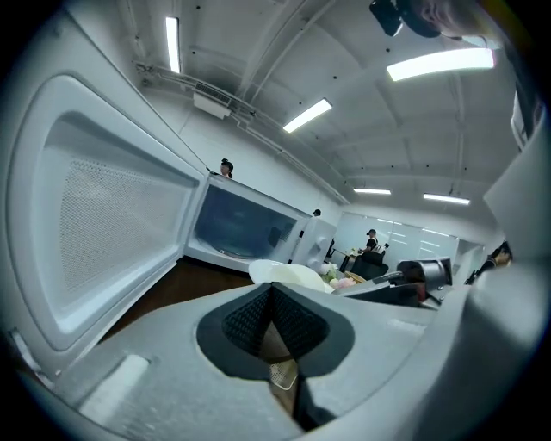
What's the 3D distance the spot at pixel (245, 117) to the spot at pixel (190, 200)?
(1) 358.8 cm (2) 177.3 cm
(1)
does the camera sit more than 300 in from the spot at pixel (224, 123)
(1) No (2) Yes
(1)
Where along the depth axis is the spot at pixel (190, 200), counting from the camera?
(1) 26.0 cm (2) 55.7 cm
(1)
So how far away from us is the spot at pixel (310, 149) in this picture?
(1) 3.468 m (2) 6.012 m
(1)
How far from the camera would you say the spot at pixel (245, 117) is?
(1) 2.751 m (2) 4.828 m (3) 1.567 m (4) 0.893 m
(1)
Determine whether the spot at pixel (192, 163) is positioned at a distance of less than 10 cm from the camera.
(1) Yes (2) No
(2)
